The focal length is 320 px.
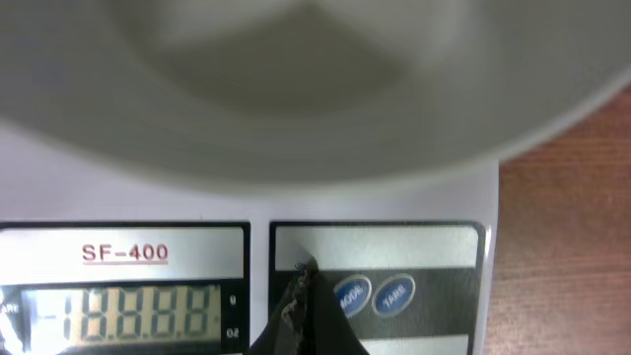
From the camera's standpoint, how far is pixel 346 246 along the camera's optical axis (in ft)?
0.33

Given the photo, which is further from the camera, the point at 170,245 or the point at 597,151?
the point at 597,151

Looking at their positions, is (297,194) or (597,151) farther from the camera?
(597,151)

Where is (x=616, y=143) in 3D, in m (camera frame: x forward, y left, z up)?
(0.138, -0.131, 0.015)

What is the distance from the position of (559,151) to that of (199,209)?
14.4 centimetres

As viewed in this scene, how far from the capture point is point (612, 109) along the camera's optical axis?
138 mm

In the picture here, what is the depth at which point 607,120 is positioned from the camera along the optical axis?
0.452ft

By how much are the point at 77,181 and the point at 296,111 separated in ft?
0.21

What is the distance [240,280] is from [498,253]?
10.2cm

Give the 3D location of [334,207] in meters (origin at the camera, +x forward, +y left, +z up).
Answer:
(0.097, -0.006, -0.009)

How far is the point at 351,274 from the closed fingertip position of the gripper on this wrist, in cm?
1.3

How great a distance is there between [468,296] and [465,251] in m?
0.01

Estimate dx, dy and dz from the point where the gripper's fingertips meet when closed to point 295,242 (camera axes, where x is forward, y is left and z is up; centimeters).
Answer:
(0.2, 0.5, 1.4)

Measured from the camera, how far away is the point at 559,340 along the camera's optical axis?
131mm

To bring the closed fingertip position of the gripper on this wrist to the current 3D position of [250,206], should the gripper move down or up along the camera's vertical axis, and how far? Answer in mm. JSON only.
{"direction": "up", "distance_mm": 25}

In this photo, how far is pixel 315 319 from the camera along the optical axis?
2.62 inches

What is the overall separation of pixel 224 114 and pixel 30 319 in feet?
0.26

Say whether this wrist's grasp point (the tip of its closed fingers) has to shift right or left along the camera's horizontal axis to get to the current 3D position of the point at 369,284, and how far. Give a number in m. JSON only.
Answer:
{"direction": "right", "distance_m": 0.018}

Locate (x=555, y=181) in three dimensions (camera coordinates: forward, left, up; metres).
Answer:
(0.133, -0.101, -0.002)

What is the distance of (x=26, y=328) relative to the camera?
0.292 ft

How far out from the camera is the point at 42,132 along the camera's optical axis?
3.26 inches

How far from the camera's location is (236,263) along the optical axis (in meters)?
0.10

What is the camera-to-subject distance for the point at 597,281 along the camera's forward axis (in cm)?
13.5

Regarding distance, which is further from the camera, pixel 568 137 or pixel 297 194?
pixel 568 137

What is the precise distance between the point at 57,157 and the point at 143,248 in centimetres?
3.3
